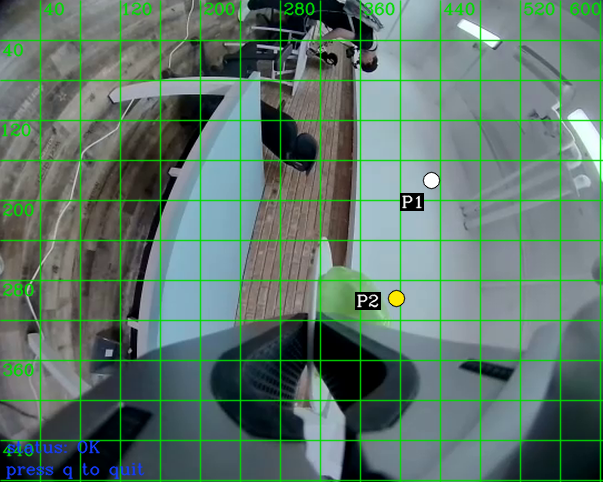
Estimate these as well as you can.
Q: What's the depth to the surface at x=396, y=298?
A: 39.7 inches
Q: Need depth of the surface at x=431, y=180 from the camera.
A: 51.3 inches
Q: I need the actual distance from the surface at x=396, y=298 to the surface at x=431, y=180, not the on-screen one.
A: 46.8 inches
